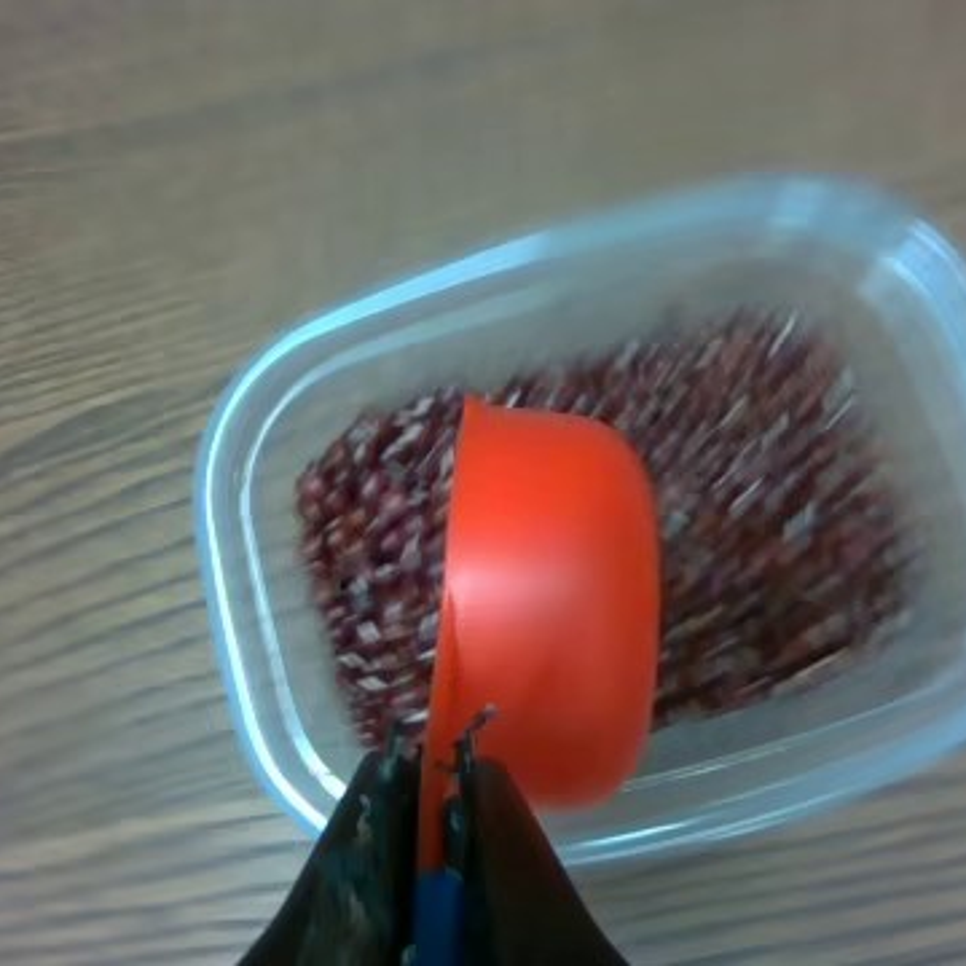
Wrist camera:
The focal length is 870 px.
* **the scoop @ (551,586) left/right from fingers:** 1.2cm to the right
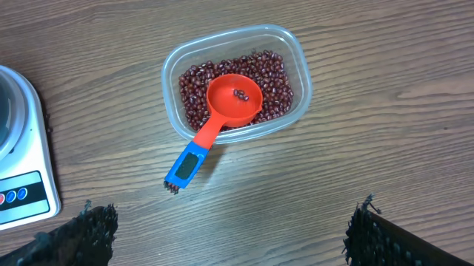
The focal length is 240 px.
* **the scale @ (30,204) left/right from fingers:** 26.0cm to the left
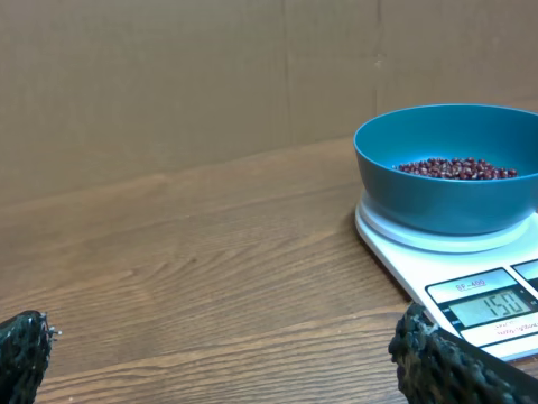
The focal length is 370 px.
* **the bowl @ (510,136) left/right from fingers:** 27.1cm to the right
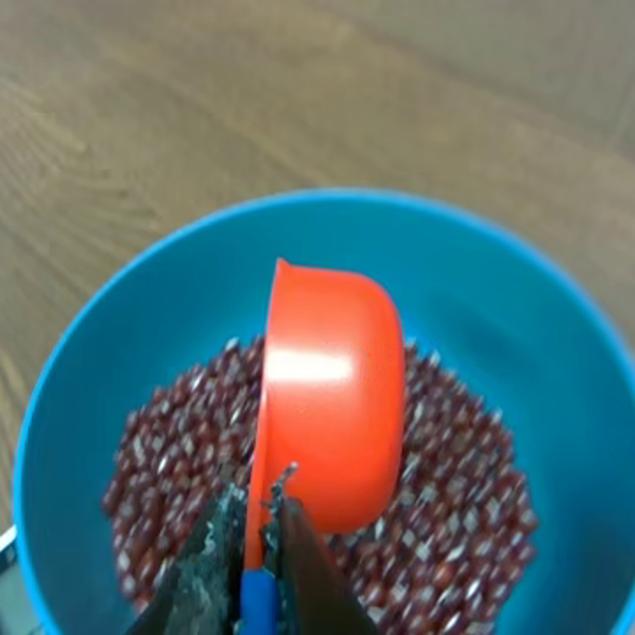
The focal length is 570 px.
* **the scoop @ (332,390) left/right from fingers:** 1.2cm to the right
